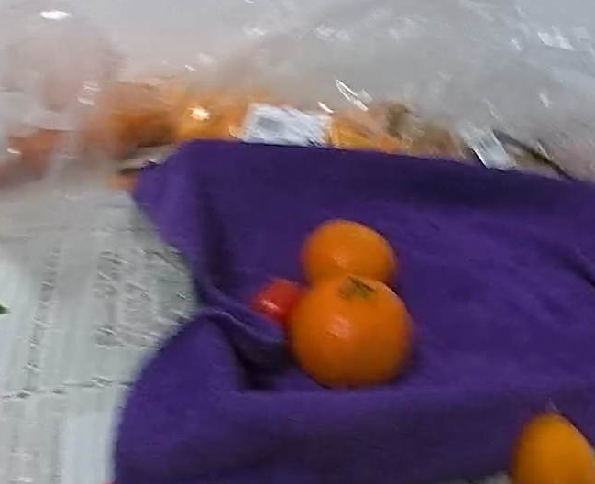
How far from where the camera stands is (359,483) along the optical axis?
161 mm

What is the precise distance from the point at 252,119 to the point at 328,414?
0.285 m

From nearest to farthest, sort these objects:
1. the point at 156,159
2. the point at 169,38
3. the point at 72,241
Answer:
the point at 72,241 → the point at 156,159 → the point at 169,38

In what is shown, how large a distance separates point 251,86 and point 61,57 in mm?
192

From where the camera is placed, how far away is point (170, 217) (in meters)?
0.244

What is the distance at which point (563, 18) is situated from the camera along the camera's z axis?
50.5 centimetres

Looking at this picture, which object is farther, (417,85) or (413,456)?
(417,85)

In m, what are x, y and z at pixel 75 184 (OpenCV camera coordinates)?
(-0.137, -0.040, 0.330)

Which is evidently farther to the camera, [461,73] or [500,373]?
[461,73]

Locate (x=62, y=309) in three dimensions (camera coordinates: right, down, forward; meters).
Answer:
(-0.102, 0.025, 0.229)

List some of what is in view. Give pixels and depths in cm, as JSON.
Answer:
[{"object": "purple towel", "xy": [498, 271], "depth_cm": 30.4}, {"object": "small red fruit", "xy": [278, 301], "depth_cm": 21.5}]

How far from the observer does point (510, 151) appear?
432mm

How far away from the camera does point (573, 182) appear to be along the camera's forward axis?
382mm

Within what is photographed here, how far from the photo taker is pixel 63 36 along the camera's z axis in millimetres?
238

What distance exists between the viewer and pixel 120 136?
36.9cm

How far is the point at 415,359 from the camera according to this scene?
0.223 meters

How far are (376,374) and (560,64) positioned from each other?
1.415 feet

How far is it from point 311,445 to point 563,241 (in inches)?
10.50
